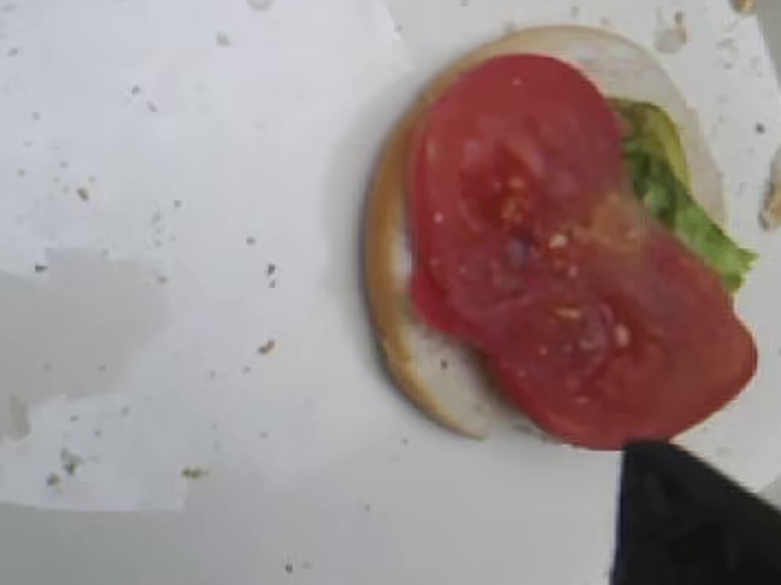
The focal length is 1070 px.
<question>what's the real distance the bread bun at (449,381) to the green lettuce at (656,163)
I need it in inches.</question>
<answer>2.5 in</answer>
